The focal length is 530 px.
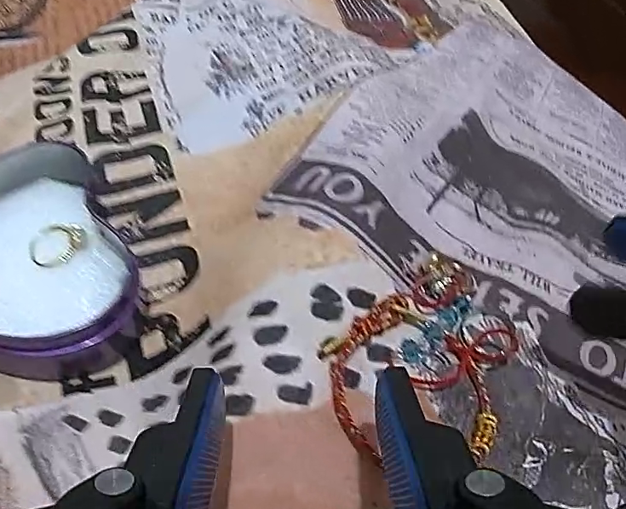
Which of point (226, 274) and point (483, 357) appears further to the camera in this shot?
point (226, 274)

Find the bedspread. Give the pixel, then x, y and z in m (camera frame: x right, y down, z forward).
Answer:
(514, 147), at (0.120, -0.064, 0.291)

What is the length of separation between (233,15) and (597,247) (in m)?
0.28

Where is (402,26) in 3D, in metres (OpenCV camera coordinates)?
(0.074, -0.186, 0.397)

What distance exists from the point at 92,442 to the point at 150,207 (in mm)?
116

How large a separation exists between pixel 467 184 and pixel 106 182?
17.8 centimetres

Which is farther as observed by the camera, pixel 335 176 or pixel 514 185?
pixel 514 185

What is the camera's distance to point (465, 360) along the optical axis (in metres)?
0.18

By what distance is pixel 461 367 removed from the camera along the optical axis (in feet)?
0.57

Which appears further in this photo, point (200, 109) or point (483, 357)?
point (200, 109)

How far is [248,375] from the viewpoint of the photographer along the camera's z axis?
0.16 m

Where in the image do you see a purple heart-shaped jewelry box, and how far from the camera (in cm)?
[27,272], 19.0 cm

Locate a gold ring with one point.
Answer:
(57, 242)

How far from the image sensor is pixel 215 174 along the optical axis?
255mm

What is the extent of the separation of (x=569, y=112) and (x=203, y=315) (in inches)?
11.34

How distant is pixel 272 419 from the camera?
153 mm

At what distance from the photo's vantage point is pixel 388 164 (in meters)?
0.23

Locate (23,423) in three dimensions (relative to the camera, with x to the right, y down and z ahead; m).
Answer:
(-0.112, 0.065, 0.173)

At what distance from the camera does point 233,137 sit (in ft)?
0.88

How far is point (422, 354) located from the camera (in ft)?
0.58
